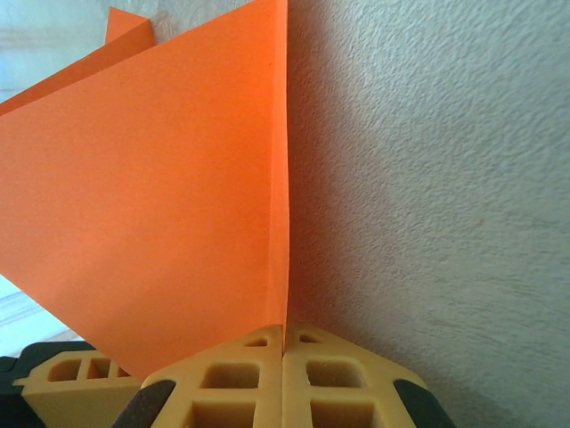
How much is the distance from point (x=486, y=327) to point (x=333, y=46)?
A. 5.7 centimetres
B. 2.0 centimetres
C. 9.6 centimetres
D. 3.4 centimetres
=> A.
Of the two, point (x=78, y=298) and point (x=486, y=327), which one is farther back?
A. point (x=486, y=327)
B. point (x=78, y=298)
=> B.
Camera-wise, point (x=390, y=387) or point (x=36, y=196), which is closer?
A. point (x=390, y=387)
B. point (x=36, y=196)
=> A.
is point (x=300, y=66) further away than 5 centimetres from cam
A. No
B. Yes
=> B.
